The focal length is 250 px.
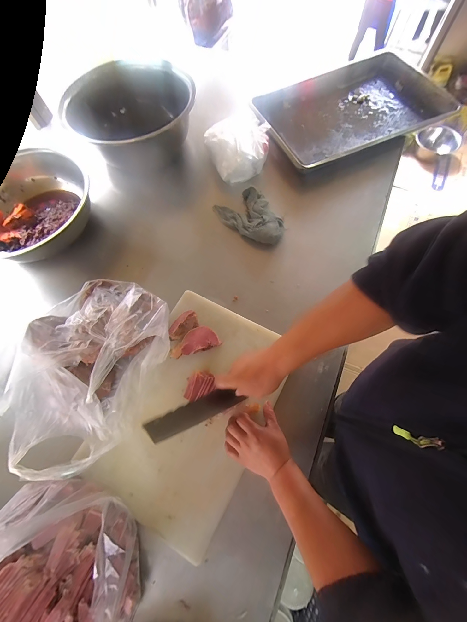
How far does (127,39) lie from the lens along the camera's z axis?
1.456 metres

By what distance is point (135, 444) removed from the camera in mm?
506

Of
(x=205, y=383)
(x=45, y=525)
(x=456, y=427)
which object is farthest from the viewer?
(x=205, y=383)

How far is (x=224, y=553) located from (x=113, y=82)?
1.299m

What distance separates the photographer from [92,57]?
59.89 inches

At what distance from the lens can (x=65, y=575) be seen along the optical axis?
1.288 ft

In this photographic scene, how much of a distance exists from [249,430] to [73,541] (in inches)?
13.59

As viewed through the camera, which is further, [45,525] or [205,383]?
[205,383]

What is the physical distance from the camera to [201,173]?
34.03 inches

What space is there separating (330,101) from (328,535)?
4.096 feet

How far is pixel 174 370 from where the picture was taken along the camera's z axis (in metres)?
0.559

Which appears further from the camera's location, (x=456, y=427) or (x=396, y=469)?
(x=396, y=469)

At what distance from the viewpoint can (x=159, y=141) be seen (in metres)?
0.796

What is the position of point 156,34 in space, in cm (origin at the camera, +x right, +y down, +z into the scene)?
(-41.4, -148.2, 133.7)

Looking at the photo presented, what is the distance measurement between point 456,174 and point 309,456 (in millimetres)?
2343

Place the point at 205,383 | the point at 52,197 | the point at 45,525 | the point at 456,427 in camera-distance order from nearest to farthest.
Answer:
the point at 456,427, the point at 45,525, the point at 205,383, the point at 52,197

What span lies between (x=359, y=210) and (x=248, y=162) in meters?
0.356

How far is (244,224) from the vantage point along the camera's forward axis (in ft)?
2.308

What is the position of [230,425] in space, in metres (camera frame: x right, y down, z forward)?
(-0.006, 0.218, 0.477)

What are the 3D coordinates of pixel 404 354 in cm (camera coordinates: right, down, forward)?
(22.7, 5.7, 33.2)

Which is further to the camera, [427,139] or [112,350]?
[427,139]

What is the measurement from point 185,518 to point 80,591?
17.4 centimetres

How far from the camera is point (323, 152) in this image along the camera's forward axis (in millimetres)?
814
